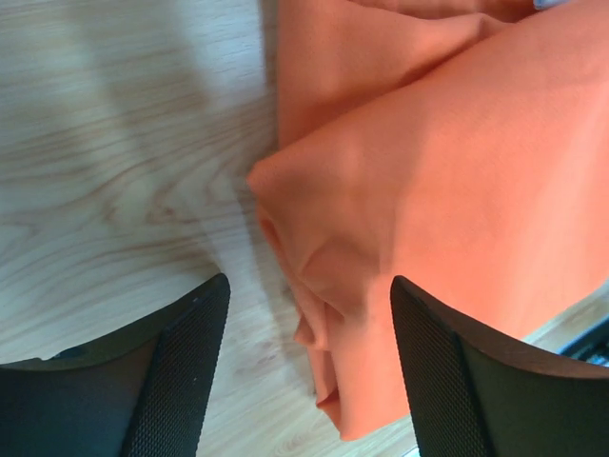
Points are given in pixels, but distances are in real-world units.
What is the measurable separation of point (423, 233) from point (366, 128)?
5.2 cm

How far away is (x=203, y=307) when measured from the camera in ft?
0.367

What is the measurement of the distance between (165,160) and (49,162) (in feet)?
0.098

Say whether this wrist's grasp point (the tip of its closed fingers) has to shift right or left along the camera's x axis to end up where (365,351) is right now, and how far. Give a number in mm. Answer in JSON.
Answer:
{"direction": "right", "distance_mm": 24}

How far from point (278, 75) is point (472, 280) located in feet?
0.414

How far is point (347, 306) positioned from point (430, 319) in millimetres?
48

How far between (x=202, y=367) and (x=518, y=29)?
0.498 feet

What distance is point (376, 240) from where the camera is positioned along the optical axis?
0.454 feet

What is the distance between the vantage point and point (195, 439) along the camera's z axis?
10.7 centimetres

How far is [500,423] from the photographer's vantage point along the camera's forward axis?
0.203 ft

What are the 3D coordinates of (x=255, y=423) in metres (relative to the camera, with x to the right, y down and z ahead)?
(-0.033, 0.115, 0.220)

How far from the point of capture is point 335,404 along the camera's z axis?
0.198 metres

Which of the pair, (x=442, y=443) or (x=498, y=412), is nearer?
(x=498, y=412)

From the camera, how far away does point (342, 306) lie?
0.468 feet

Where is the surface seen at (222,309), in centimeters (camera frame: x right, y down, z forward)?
(-3.2, 2.8, 13.4)

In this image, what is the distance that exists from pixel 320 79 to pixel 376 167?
0.033 meters

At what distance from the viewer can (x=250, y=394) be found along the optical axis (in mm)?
202

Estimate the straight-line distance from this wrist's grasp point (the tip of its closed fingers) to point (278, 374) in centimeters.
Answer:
8.2

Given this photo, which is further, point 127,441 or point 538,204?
point 538,204

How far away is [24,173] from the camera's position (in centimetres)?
9.9

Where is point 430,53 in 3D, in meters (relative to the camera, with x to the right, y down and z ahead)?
(0.039, -0.058, 0.120)

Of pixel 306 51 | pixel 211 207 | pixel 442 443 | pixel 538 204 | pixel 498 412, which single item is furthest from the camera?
pixel 538 204

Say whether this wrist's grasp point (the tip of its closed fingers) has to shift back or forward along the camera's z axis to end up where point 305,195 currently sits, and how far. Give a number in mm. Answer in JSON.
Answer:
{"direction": "back", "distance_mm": 26}

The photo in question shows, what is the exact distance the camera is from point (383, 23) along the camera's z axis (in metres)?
0.111

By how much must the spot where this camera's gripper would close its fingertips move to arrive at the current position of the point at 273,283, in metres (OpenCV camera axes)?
(-0.015, 0.003, 0.016)

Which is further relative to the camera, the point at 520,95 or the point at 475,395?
the point at 520,95

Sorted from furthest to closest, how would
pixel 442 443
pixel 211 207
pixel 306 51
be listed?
pixel 211 207, pixel 306 51, pixel 442 443
